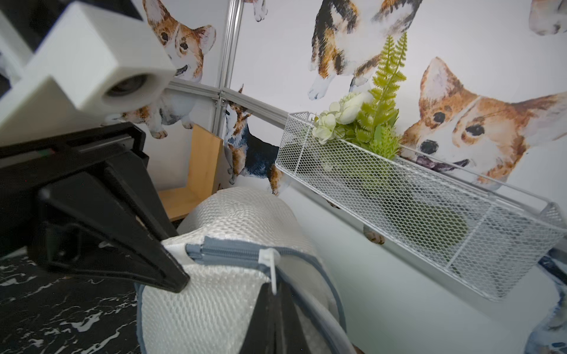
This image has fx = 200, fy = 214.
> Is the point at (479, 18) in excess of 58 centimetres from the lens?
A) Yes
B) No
B) No
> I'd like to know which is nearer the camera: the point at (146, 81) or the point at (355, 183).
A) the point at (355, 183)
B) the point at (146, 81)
B) the point at (146, 81)
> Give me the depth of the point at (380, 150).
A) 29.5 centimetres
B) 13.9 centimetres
A) 29.5 centimetres
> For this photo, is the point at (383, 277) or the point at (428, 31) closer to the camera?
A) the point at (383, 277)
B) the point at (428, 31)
B) the point at (428, 31)
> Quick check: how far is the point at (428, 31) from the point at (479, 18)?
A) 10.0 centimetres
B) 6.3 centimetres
B) 6.3 centimetres
